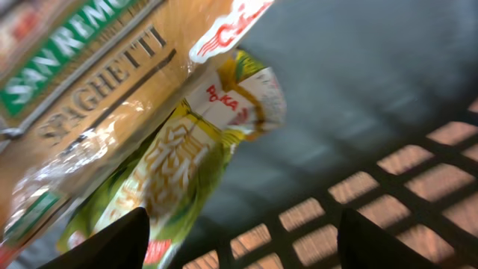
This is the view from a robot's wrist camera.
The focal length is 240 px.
**Question:** Tell me the sideways distance I'd have to cover to line up with the green-and-yellow pouch at pixel (187, 160).
**Answer:** 19 mm to the left

**Question:** Tell me the sideways distance I'd have to cover to line up with the spaghetti pack at pixel (83, 90).
**Answer:** 53 mm to the left

**Question:** Along the tool's pointing axis, how far past the tip is the green-and-yellow pouch at pixel (187, 160)?
**Answer:** 11 mm

**Question:** how far up or down should you move the gripper, in its own frame, to line up on the spaghetti pack at pixel (83, 90)?
**Answer:** 50 mm up

